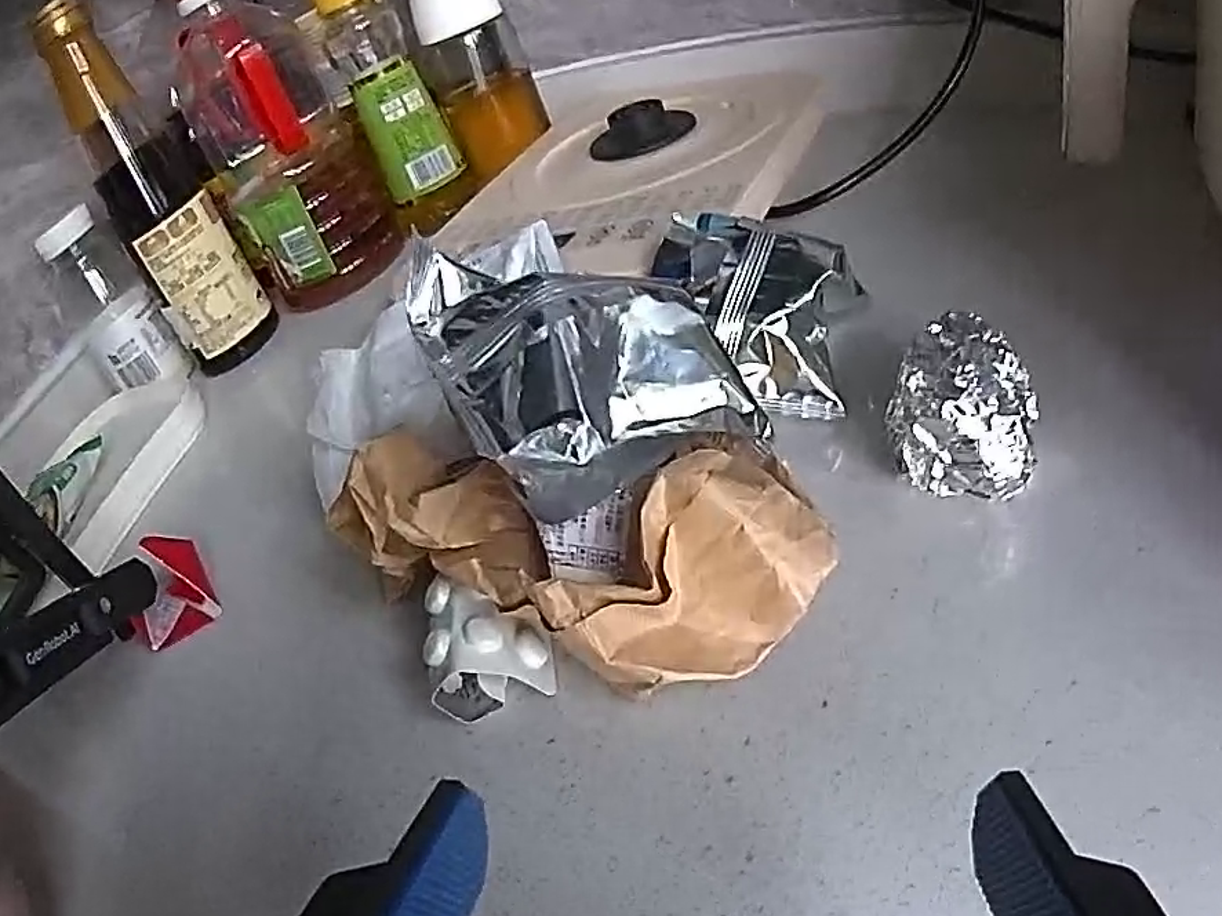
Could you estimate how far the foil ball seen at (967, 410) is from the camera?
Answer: 7.8 in
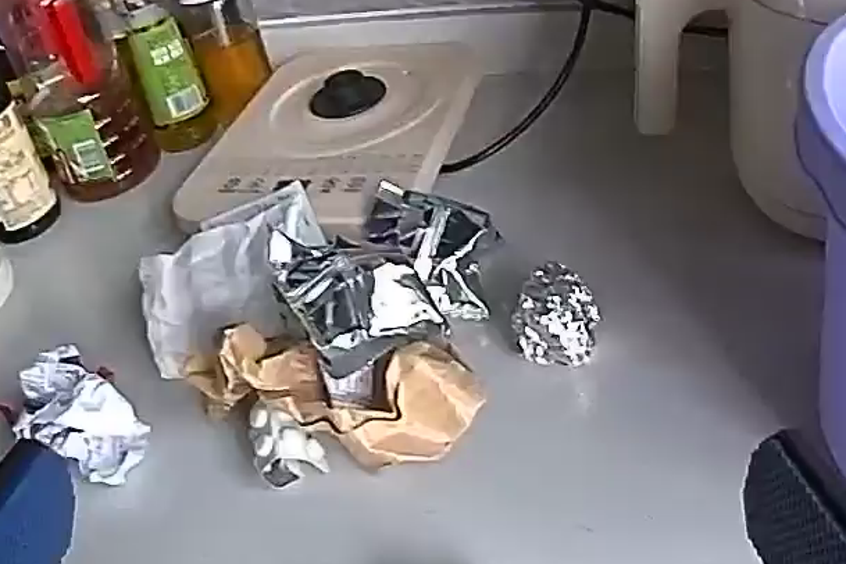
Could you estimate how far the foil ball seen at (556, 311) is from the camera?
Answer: 15.1 in
